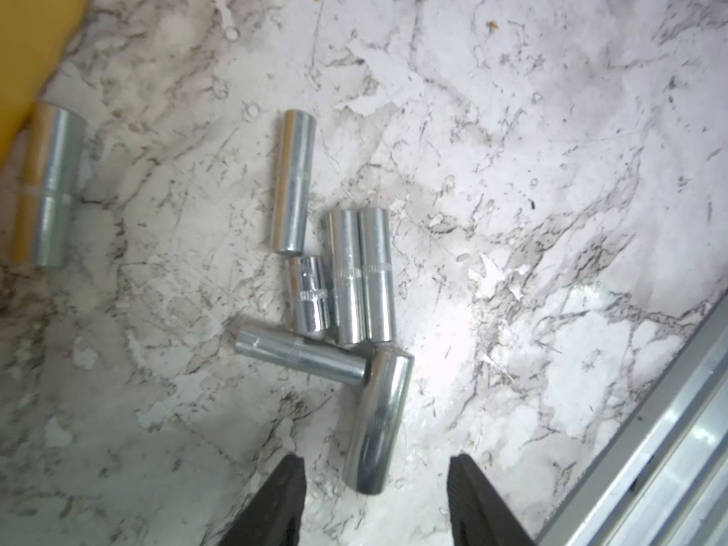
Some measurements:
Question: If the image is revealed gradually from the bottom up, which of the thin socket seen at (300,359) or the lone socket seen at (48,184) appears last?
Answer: the lone socket

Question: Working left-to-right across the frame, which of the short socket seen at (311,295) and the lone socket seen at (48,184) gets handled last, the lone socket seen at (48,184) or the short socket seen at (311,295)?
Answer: the short socket

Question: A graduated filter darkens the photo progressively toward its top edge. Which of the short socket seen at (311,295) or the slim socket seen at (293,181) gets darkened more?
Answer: the slim socket

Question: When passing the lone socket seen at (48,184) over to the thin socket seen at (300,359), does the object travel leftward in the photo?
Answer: no

